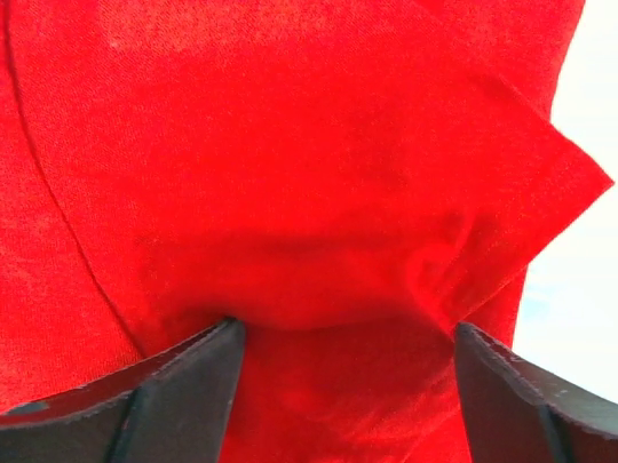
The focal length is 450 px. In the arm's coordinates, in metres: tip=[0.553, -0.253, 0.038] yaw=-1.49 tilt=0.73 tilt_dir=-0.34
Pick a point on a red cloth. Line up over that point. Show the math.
Red cloth: at (341, 176)
Where the gripper would land: (343, 326)
Error right in the image ≈ -0.003 m
Error up in the image ≈ 0.050 m
Image right, in the arm's axes = (cos(yaw), sin(yaw)) = (cos(-1.49), sin(-1.49)) = (0.081, -0.997)
Image up, in the arm's axes = (-sin(yaw), cos(yaw)) = (0.997, 0.081)
Move = error right × image right + error up × image up = -0.003 × (0.081, -0.997) + 0.050 × (0.997, 0.081) = (0.050, 0.007) m
Target = tip + move = (0.553, -0.253) + (0.050, 0.007) = (0.603, -0.246) m
Length of the move = √(0.050² + 0.007²) = 0.050 m
Lined up before the move (within 0.02 m)? 0.050 ≥ 0.02, so no
